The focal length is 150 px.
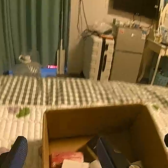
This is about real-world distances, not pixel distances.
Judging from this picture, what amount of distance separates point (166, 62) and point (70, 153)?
2416mm

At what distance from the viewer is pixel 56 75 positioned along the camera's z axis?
2.228 meters

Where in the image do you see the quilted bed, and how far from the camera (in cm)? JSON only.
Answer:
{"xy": [9, 127], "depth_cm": 32.3}

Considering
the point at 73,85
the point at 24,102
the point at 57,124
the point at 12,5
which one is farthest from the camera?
the point at 12,5

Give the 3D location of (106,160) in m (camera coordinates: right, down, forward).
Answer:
(0.016, 0.049, 0.089)

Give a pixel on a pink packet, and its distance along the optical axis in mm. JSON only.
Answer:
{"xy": [67, 157], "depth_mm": 296}

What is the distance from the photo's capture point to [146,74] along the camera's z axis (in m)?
2.265

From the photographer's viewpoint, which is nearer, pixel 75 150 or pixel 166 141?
pixel 166 141

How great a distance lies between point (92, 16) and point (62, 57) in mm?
759

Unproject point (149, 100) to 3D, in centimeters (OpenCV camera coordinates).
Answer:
(24.0, 5.3, 50.4)

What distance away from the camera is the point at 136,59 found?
6.128 ft

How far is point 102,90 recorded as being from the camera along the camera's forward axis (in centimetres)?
51.9

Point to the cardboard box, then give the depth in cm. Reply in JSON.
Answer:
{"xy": [91, 111], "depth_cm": 29.5}

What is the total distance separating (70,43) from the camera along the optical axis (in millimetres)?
2095

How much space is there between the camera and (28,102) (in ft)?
1.356

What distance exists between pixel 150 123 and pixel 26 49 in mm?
2099

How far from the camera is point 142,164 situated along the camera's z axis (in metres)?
0.290

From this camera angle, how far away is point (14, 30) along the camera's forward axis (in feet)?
6.172

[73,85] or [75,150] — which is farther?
[73,85]

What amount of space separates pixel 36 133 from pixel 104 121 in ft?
0.545
